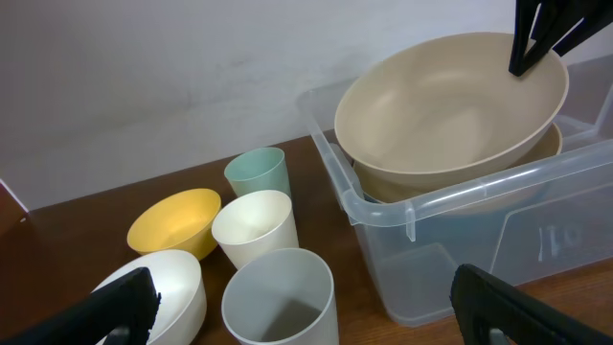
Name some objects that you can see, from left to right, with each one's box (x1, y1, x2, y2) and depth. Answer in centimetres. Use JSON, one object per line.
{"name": "white bowl", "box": [95, 250, 207, 345], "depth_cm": 32.6}
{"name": "yellow bowl", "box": [127, 189, 221, 260], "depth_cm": 43.7}
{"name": "white cup", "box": [212, 190, 299, 269], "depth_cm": 32.3}
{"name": "white cup", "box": [221, 248, 338, 345], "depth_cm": 25.1}
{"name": "green cup", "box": [224, 148, 291, 197], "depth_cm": 39.9}
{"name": "clear plastic storage bin", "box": [298, 80, 613, 327], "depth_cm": 20.3}

